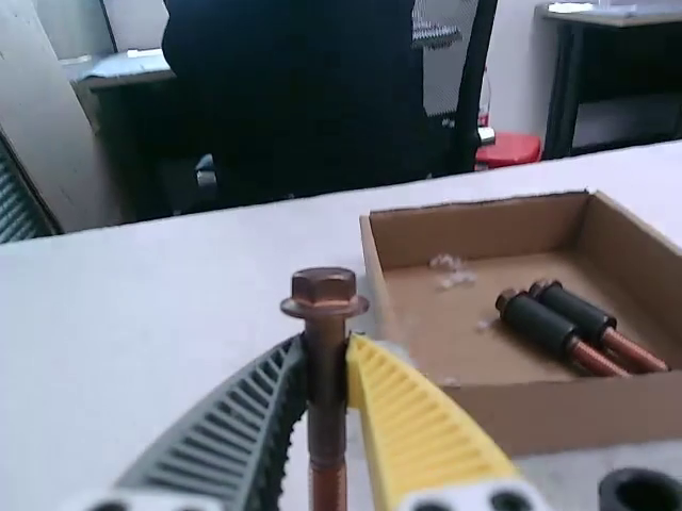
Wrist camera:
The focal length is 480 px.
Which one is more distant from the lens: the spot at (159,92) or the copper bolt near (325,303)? I think the spot at (159,92).
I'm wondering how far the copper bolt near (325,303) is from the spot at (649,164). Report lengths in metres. approx 0.450 metres
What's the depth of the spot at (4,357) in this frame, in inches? Roughly 11.3 inches from the viewpoint.
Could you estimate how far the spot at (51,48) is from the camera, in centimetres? I'd say 110.3 centimetres.
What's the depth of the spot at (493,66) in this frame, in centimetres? 205.9 centimetres or so.
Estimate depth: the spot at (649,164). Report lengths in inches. About 17.5 inches from the camera.
